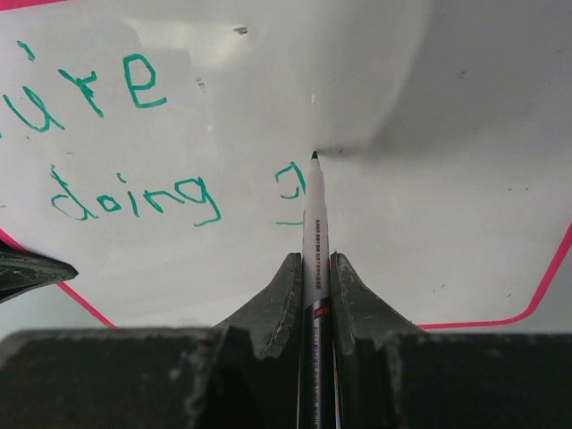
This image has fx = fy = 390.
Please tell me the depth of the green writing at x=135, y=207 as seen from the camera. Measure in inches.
~8.9 in.
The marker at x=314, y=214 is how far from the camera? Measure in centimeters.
~13.9 cm.
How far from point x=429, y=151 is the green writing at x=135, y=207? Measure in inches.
~6.4 in.
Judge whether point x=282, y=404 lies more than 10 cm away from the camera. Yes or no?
No.
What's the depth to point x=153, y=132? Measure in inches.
~7.3 in.
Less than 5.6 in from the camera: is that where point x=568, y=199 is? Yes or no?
No.
